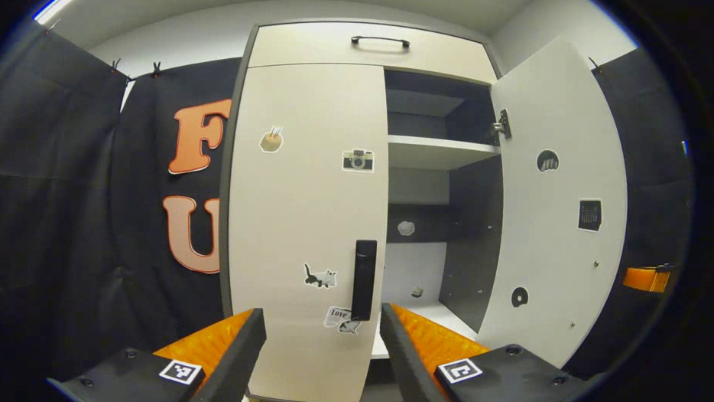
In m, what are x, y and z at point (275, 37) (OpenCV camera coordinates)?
(-0.154, -0.391, 0.382)

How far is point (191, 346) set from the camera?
0.08m

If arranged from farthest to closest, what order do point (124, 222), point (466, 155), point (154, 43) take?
1. point (154, 43)
2. point (124, 222)
3. point (466, 155)

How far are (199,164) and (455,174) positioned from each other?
893mm

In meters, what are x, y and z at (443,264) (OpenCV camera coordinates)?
(0.271, 0.217, 0.696)

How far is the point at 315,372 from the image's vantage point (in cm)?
36.4

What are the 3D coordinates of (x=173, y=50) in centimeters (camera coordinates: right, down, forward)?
(-133.2, -132.2, 111.6)

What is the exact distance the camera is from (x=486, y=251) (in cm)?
48.4

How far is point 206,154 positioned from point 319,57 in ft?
2.14

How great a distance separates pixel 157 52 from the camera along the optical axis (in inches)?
42.33

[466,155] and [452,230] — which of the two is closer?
[466,155]

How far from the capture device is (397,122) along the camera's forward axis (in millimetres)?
685

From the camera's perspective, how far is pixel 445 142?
0.44 metres

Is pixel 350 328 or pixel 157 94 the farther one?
pixel 157 94

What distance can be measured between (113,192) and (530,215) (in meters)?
1.32

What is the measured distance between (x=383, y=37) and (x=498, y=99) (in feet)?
0.89

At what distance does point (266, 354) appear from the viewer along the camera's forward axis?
0.35 metres

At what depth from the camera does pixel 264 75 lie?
37.5 cm

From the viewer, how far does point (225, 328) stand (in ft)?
0.35

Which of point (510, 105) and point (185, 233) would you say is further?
point (185, 233)

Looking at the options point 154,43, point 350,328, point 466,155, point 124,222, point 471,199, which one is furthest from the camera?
point 154,43

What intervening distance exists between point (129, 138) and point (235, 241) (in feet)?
3.02

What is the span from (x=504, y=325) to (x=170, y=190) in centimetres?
115.3
